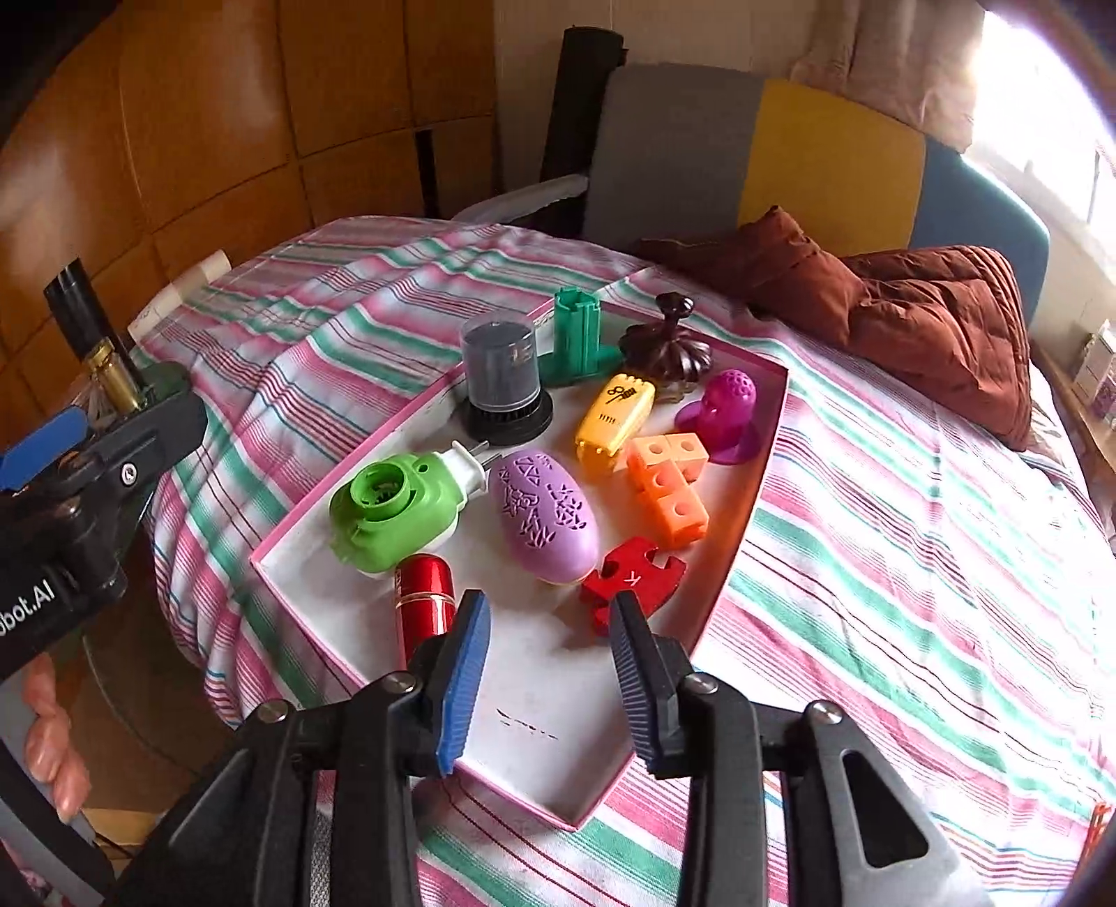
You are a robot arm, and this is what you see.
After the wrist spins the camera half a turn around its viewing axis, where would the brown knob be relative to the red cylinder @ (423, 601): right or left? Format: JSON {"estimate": "left"}
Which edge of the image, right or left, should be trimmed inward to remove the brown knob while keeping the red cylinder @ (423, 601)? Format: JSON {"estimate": "right"}
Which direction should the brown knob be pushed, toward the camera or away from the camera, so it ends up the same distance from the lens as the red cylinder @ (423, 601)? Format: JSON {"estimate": "toward the camera"}
